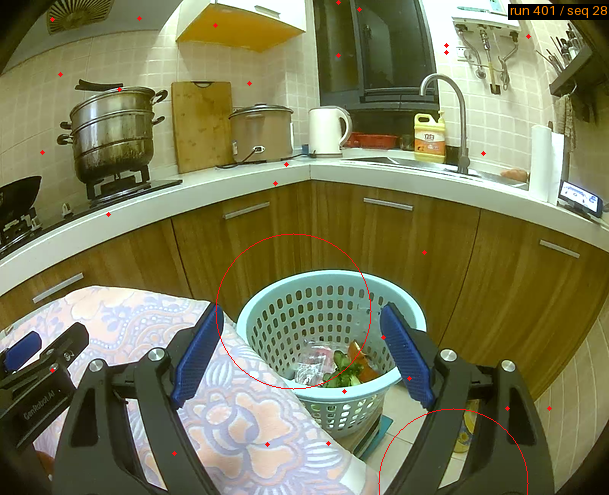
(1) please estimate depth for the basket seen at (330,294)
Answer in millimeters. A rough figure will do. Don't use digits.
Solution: Four hundred forty millimetres.
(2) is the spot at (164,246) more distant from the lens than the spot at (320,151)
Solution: No.
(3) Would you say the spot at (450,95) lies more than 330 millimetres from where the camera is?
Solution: Yes.
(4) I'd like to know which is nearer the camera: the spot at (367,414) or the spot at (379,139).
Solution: The spot at (367,414).
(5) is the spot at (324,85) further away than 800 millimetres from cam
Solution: Yes.
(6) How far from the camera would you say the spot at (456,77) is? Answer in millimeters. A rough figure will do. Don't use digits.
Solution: Six hundred fifty-seven millimetres.
